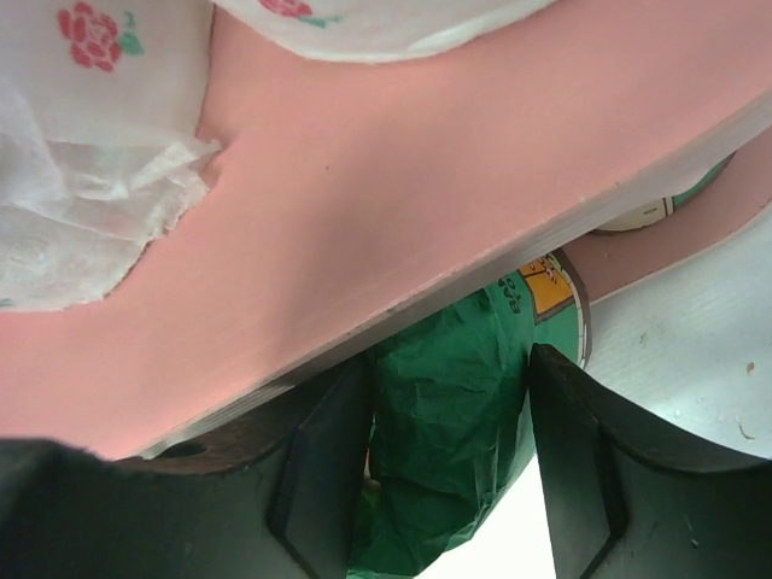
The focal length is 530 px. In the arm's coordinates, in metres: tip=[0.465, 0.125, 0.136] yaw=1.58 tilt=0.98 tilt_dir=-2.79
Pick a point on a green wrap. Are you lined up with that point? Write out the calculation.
Green wrap: pixel (455, 387)
Going straight down, the gripper lands at: (451, 352)
Error right in the image ≈ 0.014 m
Error up in the image ≈ -0.005 m
Image right, in the arm's axes = (cos(yaw), sin(yaw)) = (cos(1.58), sin(1.58)) = (-0.009, 1.000)
Image up, in the arm's axes = (-sin(yaw), cos(yaw)) = (-1.000, -0.009)
Move = error right × image right + error up × image up = 0.014 × (-0.009, 1.000) + (-0.005) × (-1.000, -0.009) = (0.005, 0.014) m
Target = tip + move = (0.465, 0.125) + (0.005, 0.014) = (0.470, 0.139) m
Length of the move = √(0.005² + 0.014²) = 0.015 m
Lined up (within 0.02 m)? 0.015 < 0.02, so yes
